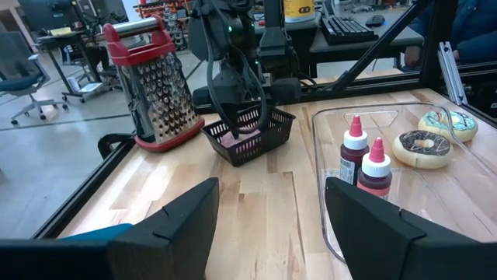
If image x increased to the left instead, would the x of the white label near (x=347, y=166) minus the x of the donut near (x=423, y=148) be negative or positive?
Positive.
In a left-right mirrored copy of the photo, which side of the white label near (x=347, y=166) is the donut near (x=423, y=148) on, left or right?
Left.
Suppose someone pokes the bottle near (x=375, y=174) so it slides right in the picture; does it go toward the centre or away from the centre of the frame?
Away from the centre.
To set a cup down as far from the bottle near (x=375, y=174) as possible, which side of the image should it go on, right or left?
Left.
